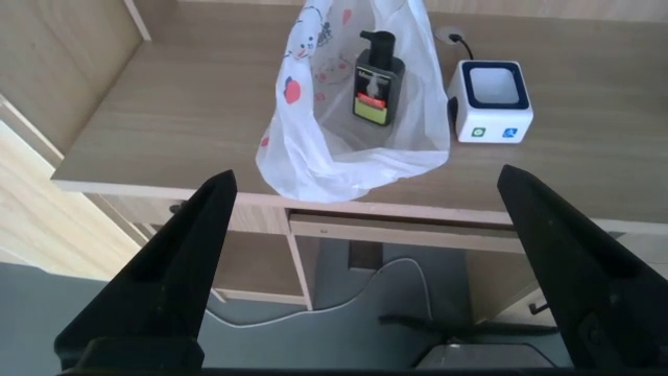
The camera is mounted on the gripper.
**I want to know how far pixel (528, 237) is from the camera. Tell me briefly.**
It's about 4.4 inches away.

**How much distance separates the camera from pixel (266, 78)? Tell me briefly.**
Approximately 23.8 inches.

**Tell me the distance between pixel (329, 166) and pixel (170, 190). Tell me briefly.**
roughly 9.6 inches

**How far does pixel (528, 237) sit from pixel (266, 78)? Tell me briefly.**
roughly 22.3 inches

